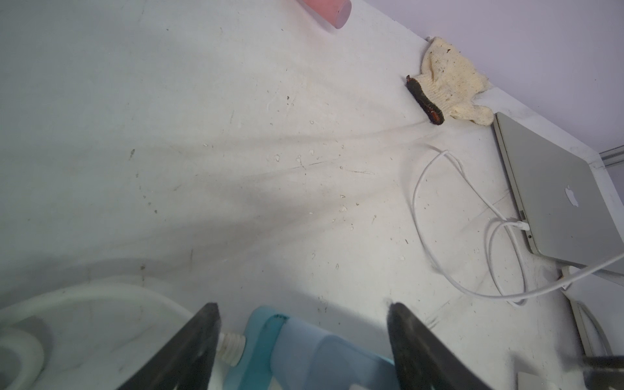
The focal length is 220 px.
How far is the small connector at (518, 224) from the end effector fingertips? 33.2 centimeters
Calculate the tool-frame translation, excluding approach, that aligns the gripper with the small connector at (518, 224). right: 27.4 centimeters, down: 7.5 centimeters
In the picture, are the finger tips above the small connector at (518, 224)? no
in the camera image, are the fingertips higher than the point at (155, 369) yes
